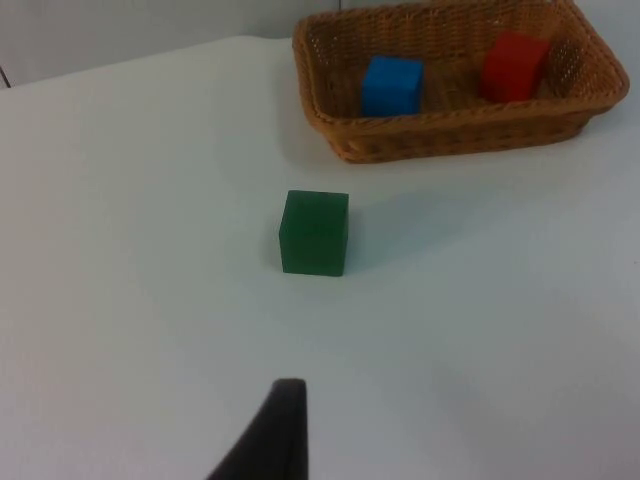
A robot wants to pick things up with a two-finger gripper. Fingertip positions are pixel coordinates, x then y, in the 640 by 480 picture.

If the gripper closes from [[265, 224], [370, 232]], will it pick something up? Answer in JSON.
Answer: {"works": true}

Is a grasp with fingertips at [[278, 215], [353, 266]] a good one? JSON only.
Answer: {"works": true}

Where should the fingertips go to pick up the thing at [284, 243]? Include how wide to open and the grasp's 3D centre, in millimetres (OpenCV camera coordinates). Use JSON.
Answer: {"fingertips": [[272, 236], [359, 241]], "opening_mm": 71, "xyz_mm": [-7, -10, 502]}

